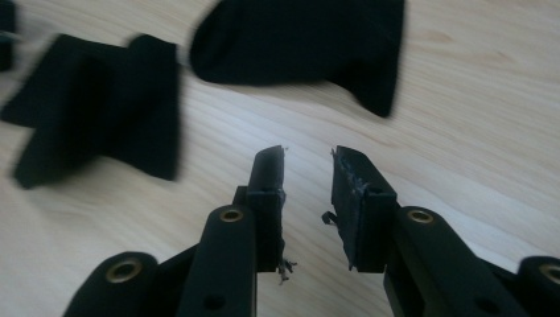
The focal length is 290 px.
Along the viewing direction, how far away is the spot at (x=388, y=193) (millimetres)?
73 mm
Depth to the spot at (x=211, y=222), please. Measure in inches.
2.7 in
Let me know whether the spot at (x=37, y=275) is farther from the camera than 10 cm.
yes
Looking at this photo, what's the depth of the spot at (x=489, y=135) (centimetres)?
16.0 cm
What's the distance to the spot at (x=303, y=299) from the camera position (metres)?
0.129 m
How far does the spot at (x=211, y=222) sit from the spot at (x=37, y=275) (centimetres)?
13.2 cm
